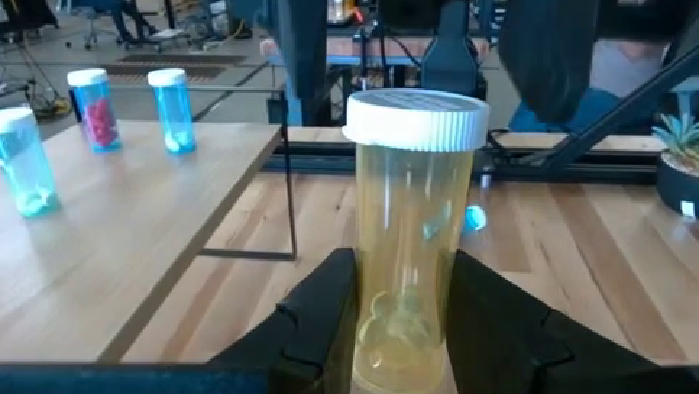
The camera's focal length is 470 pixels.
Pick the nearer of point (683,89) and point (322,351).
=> Point (322,351)
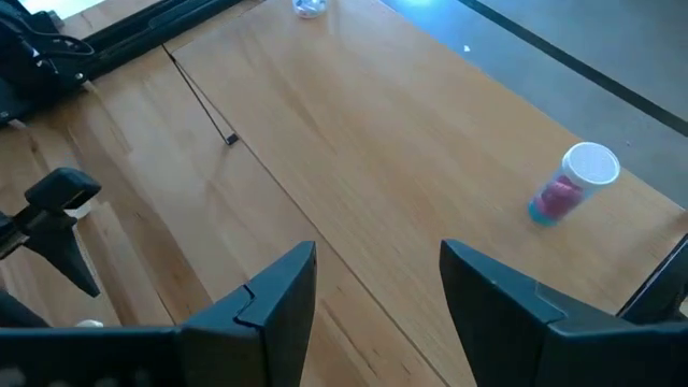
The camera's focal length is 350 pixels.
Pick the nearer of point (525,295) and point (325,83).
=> Point (525,295)
